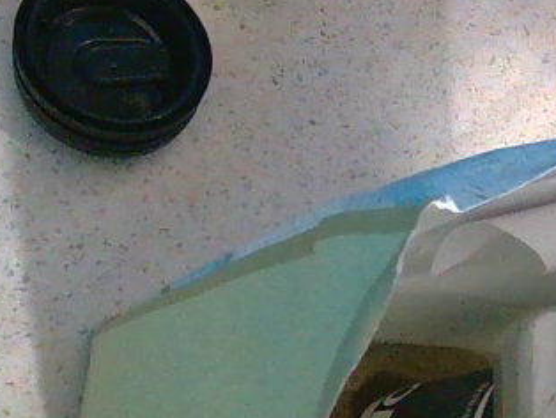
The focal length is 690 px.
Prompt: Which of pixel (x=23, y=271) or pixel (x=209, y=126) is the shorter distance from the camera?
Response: Pixel (x=23, y=271)

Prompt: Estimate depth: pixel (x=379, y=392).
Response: 32.8 cm

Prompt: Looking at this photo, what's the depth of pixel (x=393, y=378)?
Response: 33.1 cm

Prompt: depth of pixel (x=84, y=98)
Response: 32.0 cm

